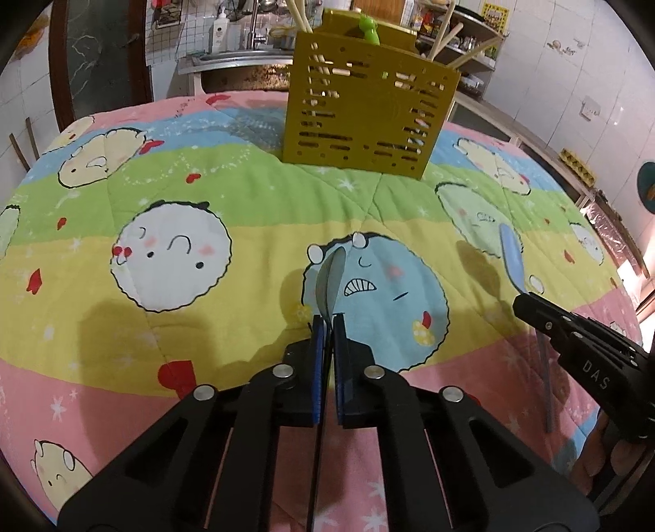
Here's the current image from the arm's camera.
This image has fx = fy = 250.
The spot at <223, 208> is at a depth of 17.7 cm.
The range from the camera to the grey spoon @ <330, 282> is 14.2 cm.
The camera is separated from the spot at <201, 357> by 11.2 cm.
